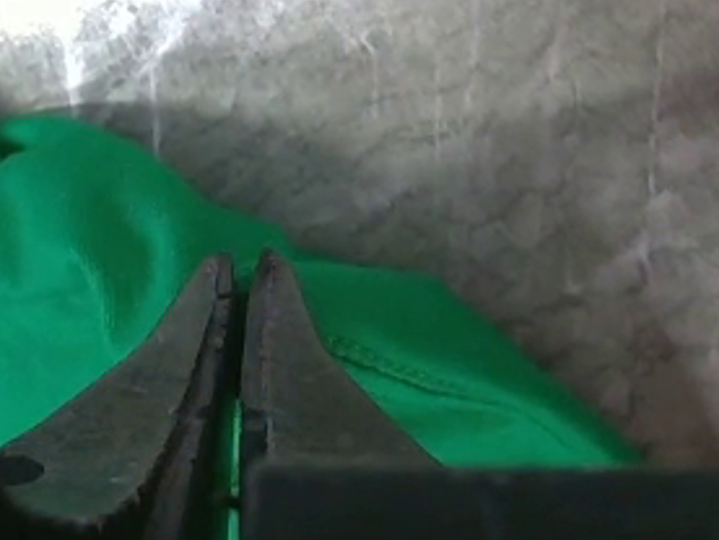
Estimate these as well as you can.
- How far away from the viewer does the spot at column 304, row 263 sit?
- 0.202 m
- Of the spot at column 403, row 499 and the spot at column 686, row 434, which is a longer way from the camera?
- the spot at column 686, row 434
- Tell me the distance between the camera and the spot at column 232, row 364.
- 0.108 m
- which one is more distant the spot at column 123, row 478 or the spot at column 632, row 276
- the spot at column 632, row 276
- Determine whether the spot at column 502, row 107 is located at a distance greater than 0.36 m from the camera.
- no
